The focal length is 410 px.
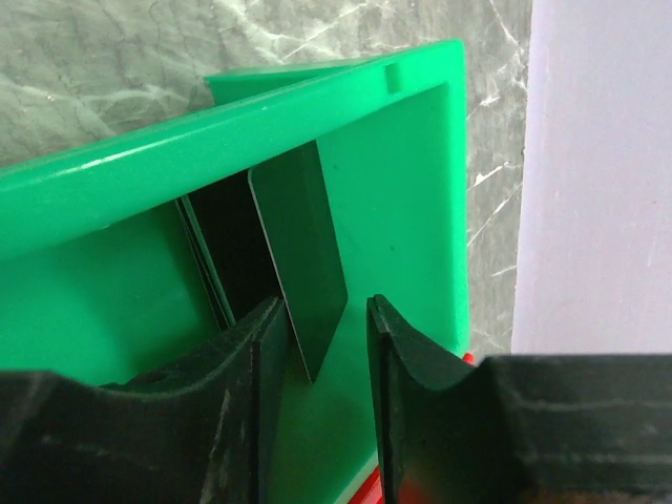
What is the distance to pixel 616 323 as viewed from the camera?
41.8 centimetres

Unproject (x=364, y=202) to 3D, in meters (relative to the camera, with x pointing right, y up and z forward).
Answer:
(0.008, 0.018, 0.157)

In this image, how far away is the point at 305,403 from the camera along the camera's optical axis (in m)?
0.156

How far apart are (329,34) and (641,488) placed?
0.192 meters

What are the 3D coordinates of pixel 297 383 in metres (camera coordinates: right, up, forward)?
(-0.018, -0.053, 0.162)

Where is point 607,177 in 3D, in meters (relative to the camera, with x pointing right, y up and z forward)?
(0.240, 0.065, 0.372)

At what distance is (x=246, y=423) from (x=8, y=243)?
49 mm

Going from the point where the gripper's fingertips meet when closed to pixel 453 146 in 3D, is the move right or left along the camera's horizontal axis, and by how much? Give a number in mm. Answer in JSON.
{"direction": "right", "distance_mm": 36}

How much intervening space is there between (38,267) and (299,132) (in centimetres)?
9.3

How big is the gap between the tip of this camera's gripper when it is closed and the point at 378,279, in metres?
0.030

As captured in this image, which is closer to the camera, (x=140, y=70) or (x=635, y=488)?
(x=635, y=488)

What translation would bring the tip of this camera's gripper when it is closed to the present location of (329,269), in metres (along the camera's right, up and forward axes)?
(-0.003, 0.008, 0.026)

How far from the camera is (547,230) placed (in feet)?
1.405

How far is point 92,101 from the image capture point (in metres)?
0.121

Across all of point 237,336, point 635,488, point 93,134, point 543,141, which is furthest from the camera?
point 543,141

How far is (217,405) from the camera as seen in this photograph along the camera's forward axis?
0.060m

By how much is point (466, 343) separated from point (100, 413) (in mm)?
151

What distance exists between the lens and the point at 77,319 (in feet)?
0.424

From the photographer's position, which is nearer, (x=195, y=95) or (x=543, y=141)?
(x=195, y=95)

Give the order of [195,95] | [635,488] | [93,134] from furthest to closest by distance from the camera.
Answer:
[195,95] > [93,134] > [635,488]

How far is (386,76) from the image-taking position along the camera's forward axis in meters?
0.094

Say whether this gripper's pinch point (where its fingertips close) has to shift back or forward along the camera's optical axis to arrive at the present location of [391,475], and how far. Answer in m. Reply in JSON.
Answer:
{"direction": "back", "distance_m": 0.074}

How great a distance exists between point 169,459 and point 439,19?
0.853ft

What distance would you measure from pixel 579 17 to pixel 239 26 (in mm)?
319

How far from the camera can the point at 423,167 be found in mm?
132

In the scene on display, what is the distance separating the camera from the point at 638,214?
0.366m

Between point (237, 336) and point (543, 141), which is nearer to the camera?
point (237, 336)
